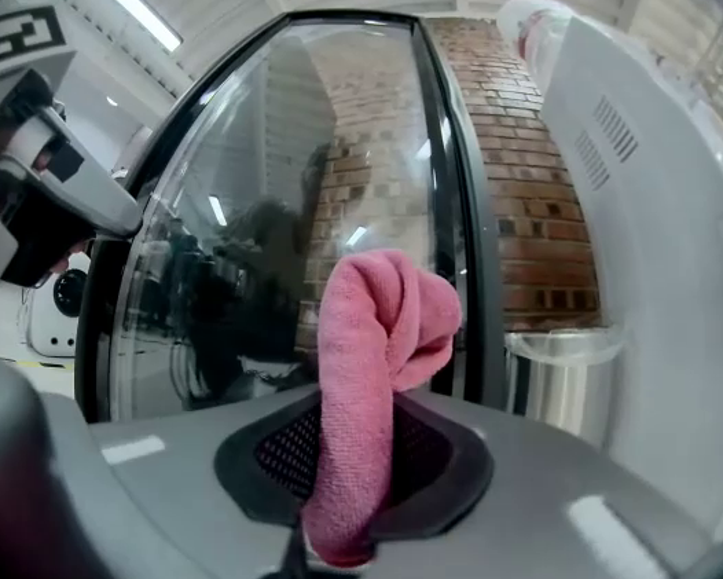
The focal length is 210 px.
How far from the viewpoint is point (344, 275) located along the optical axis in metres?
0.102

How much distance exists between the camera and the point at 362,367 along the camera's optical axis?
86 mm

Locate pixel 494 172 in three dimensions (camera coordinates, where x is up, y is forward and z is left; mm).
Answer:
(332, 488, -382)

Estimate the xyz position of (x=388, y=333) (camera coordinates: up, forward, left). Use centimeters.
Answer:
(-2.1, 9.9, -1.3)

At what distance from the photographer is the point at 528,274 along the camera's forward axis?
0.425 meters

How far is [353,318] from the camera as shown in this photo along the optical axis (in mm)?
95

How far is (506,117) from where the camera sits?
50.5 centimetres

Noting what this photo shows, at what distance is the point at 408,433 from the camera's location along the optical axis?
7.9 centimetres

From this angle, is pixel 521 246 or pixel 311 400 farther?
pixel 521 246

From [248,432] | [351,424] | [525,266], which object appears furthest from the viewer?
[525,266]

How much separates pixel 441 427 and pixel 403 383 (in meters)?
0.035

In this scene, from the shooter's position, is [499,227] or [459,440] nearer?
[459,440]

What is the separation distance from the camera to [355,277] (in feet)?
0.331

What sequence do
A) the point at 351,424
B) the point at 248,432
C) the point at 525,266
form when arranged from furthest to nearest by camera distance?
the point at 525,266 > the point at 351,424 > the point at 248,432

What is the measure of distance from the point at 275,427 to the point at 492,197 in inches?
25.18

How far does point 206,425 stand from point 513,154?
80.7 centimetres

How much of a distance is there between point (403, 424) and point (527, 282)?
20.26 inches

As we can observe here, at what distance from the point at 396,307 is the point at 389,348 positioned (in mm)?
20

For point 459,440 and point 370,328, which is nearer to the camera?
point 459,440

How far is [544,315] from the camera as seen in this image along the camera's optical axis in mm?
397

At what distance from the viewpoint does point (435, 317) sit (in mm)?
106

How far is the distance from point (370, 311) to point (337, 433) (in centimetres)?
5.5

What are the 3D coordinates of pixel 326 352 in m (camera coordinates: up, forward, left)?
(-0.029, 0.093, 0.016)
